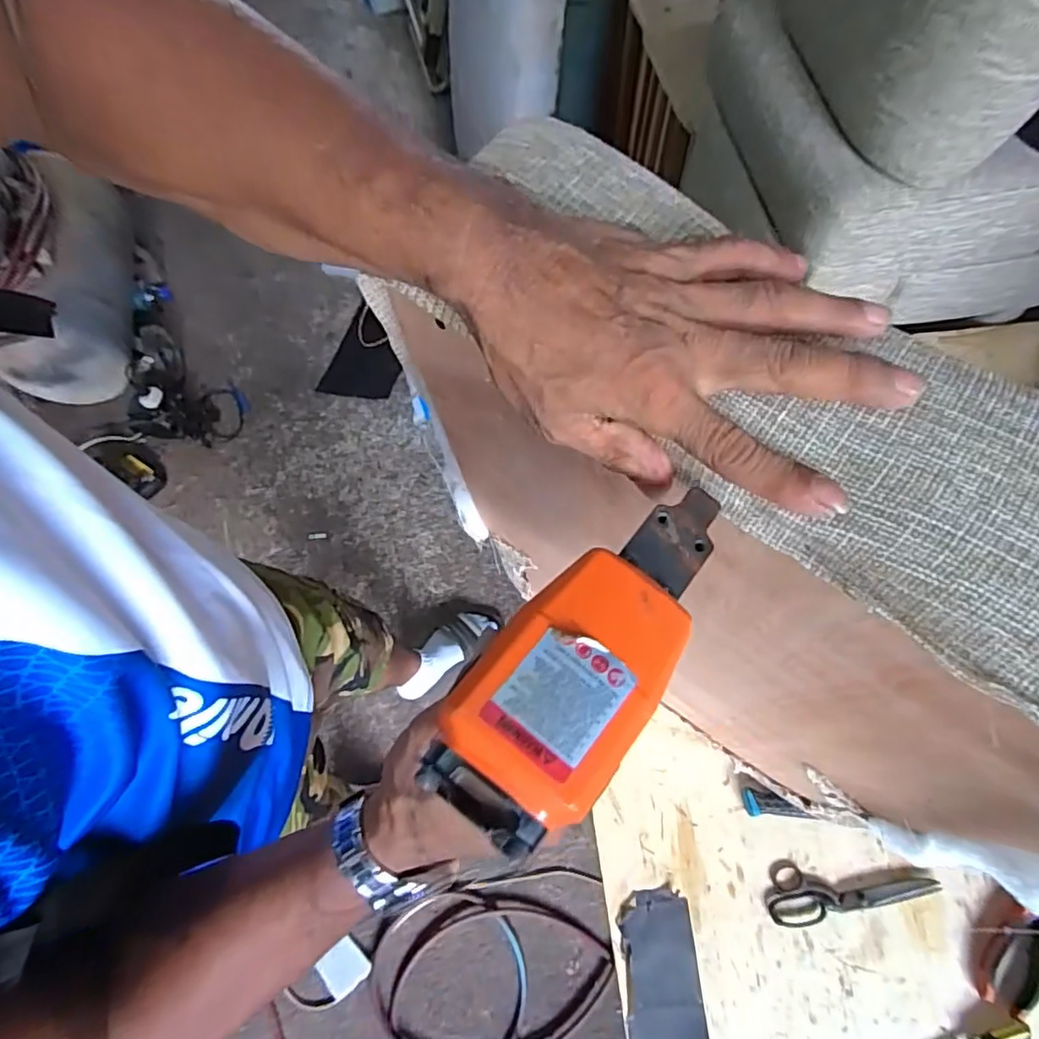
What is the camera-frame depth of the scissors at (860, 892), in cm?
68.4
